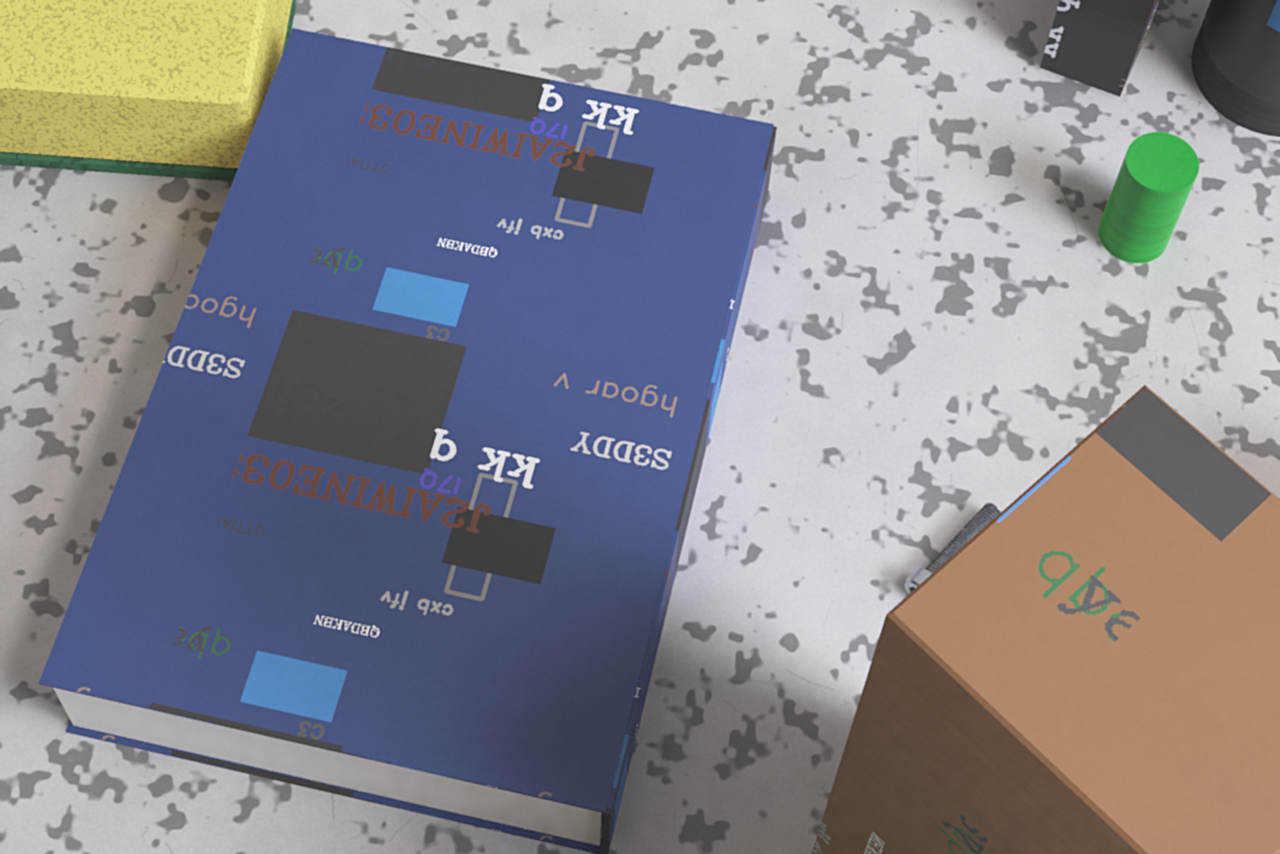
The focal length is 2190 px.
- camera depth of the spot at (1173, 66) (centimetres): 68
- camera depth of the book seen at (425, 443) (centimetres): 57
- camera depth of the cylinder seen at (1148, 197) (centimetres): 61
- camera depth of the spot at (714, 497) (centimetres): 60
